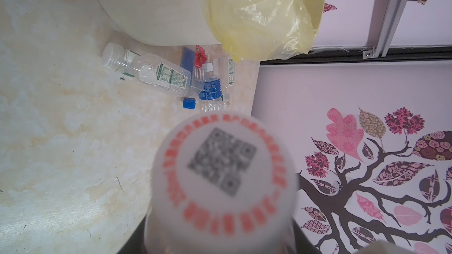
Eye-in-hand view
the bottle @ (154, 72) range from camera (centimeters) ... 31.8
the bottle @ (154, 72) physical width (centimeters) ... 5.4
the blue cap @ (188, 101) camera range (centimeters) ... 42.2
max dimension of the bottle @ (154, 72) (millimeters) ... 166
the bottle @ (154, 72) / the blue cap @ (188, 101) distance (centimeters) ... 12.5
